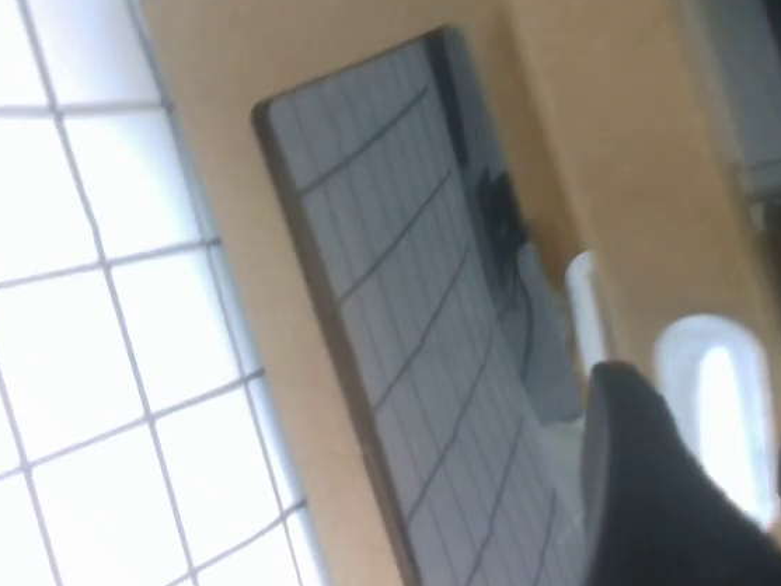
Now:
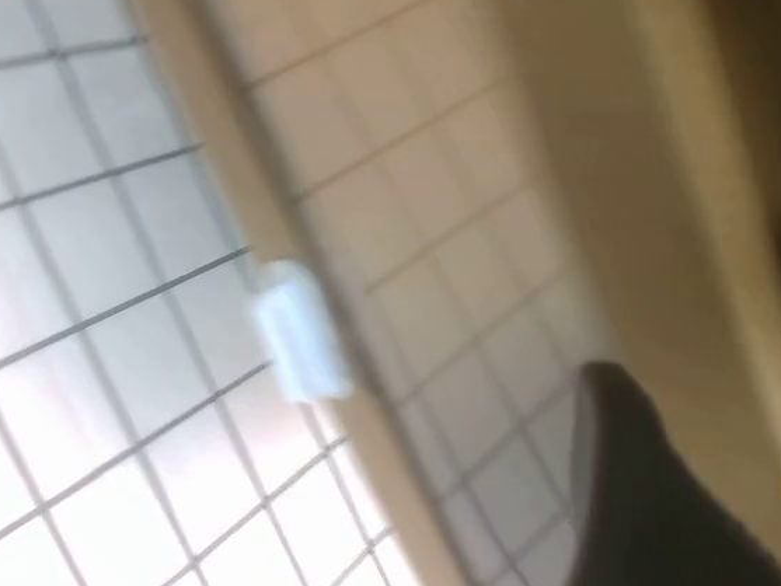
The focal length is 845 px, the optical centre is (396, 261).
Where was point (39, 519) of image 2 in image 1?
out of view
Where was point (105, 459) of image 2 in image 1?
out of view
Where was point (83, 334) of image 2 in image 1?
out of view
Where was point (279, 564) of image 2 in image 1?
out of view
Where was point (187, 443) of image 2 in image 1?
out of view
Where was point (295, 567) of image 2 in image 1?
out of view
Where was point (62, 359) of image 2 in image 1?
out of view
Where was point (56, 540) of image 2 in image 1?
out of view
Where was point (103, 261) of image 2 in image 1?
out of view
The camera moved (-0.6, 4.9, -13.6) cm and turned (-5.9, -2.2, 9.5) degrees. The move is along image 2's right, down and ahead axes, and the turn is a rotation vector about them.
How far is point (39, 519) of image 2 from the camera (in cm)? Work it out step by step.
In image 1: out of view, so can't triangulate
Depth ≈ 27.9 cm
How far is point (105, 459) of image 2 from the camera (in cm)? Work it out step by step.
In image 1: out of view, so can't triangulate
Depth ≈ 30.3 cm
